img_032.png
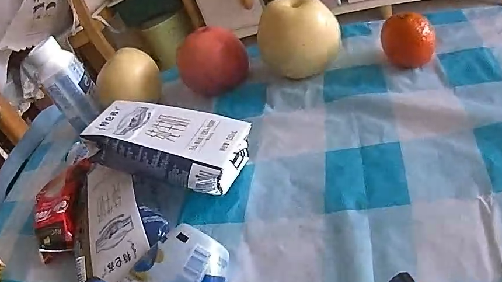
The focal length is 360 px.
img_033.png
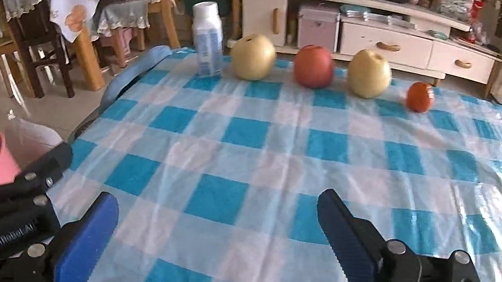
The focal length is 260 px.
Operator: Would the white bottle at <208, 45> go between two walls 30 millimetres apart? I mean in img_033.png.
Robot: no
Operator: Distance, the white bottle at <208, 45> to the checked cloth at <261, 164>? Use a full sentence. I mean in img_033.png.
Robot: The straight-line distance between the white bottle at <208, 45> and the checked cloth at <261, 164> is 238 millimetres.
